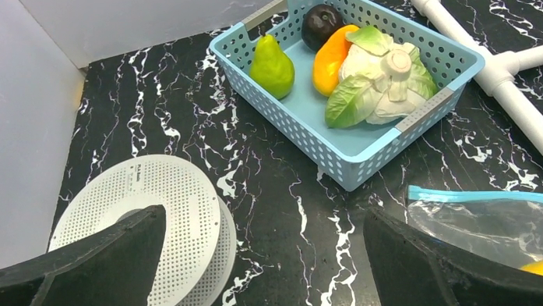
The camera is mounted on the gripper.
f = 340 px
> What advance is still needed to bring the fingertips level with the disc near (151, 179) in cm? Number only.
16.6
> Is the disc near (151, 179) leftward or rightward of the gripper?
left
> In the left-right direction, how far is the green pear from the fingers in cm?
0.9 to the right
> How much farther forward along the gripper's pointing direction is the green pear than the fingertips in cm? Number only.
32.5
